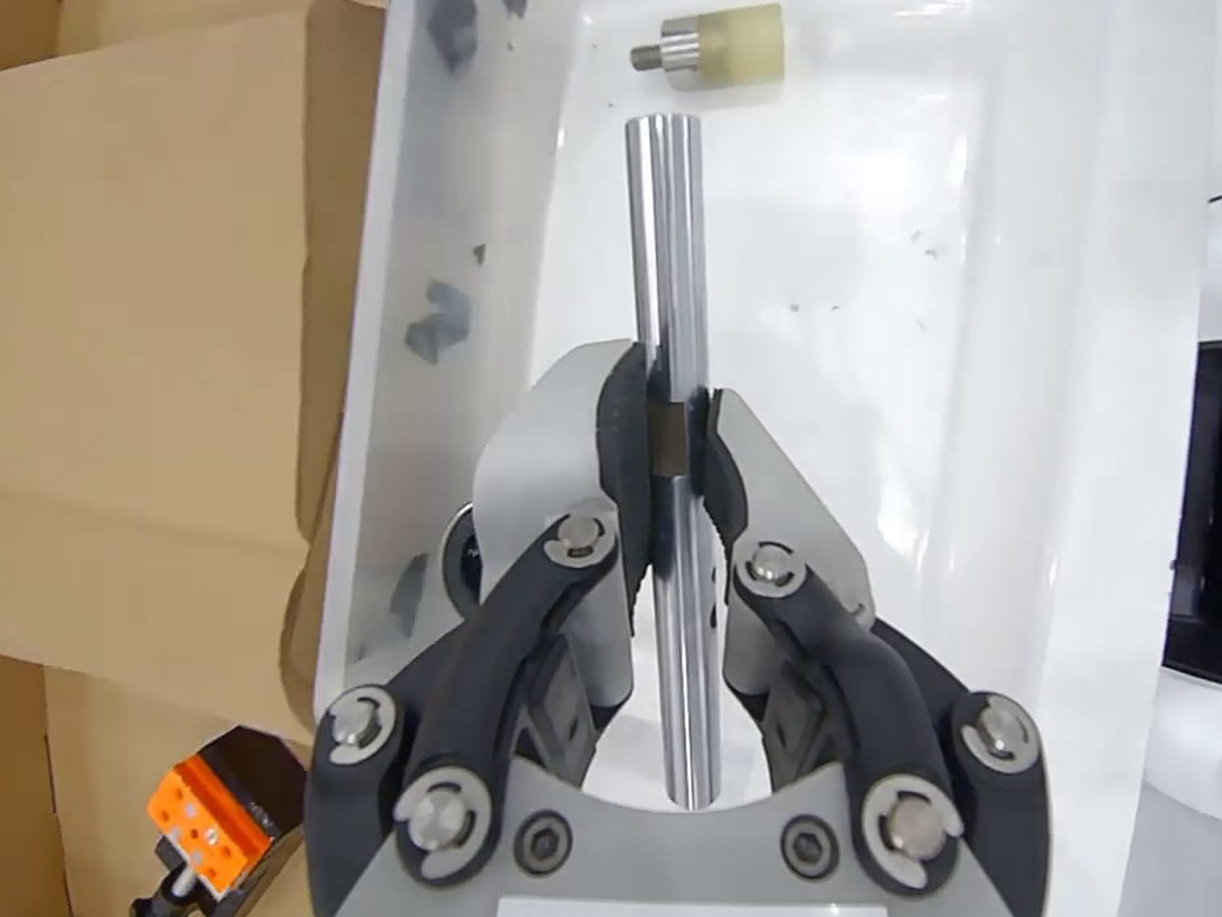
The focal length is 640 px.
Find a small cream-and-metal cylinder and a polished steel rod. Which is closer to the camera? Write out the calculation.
Small cream-and-metal cylinder: at (720, 46), depth ≈ 23.8 cm
Polished steel rod: at (668, 250), depth ≈ 12.5 cm
Comparison: 12.5 < 23.8
Closer: polished steel rod
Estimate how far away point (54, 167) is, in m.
0.273
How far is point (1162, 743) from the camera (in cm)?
52.4
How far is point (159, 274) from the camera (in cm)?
25.8
